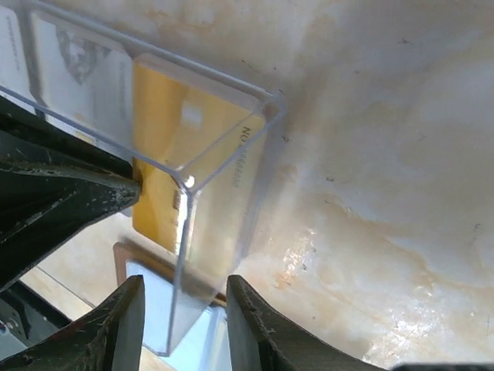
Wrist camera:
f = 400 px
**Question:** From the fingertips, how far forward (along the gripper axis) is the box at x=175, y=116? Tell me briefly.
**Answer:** About 54 mm, forward only.

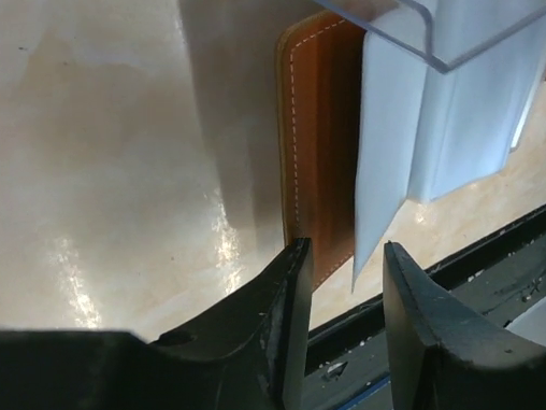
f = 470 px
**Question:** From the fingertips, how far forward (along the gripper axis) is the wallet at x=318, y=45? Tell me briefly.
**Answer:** About 20 mm, forward only.

